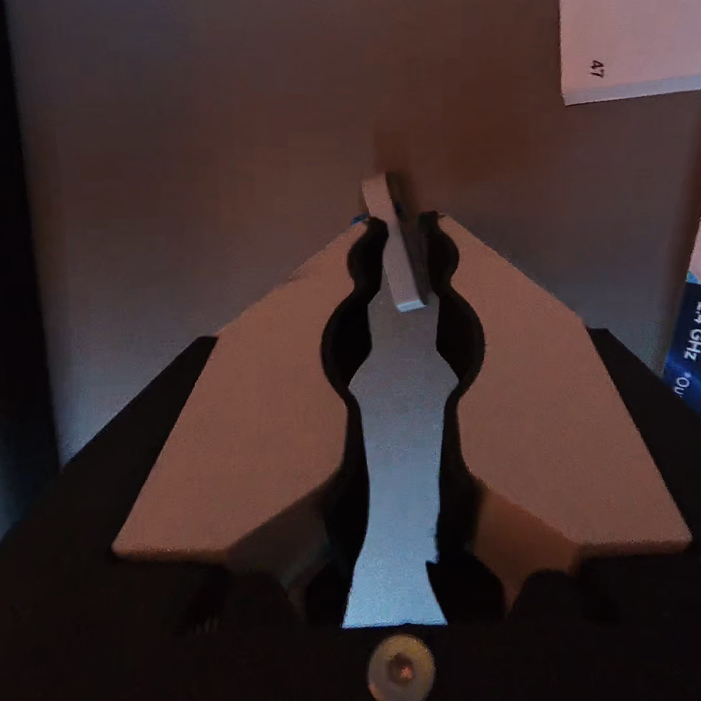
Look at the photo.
In the depth comparison of the spot at (104, 188) and the spot at (343, 53), the closer one is the spot at (343, 53).
In the depth comparison of the spot at (544, 395) and the spot at (343, 557), the closer one is the spot at (544, 395).
In the depth comparison of the spot at (264, 498) and the spot at (447, 340), the closer one is the spot at (264, 498).
